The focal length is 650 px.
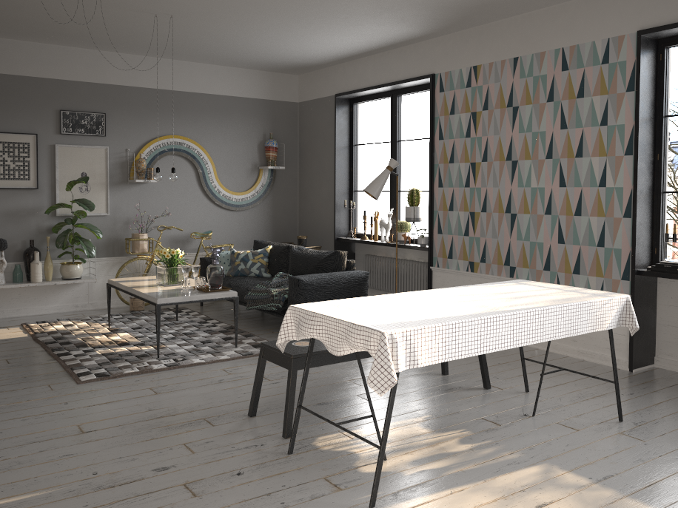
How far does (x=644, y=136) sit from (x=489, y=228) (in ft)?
5.63

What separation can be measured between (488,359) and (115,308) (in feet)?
14.7

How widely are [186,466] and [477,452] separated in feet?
4.97

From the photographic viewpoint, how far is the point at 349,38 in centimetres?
677

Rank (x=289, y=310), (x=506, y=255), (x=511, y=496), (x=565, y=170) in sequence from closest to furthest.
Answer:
(x=511, y=496)
(x=289, y=310)
(x=565, y=170)
(x=506, y=255)

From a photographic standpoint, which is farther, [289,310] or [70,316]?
[70,316]

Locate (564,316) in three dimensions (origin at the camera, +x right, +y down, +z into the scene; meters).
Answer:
(1.21, 0.33, 3.53)

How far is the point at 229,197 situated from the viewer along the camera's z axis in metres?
8.52

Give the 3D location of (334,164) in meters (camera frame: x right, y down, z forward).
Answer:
(-0.05, -1.14, 8.30)

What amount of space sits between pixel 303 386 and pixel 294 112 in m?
6.12

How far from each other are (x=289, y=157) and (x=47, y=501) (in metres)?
6.54

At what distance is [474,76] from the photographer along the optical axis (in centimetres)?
631

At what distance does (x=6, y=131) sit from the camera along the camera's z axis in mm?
7025

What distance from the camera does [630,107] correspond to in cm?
499

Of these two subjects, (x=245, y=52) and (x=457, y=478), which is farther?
(x=245, y=52)

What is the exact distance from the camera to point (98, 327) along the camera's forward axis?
654 centimetres

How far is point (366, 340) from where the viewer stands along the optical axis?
292cm

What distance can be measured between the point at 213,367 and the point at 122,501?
2.20 meters

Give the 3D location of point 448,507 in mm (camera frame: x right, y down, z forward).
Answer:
(481, 1115, 2935)

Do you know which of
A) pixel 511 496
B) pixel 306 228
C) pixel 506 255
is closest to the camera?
pixel 511 496

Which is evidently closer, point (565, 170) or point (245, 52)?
point (565, 170)

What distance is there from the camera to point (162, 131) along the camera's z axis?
7.98 metres

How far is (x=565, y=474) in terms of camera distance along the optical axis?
10.7 feet
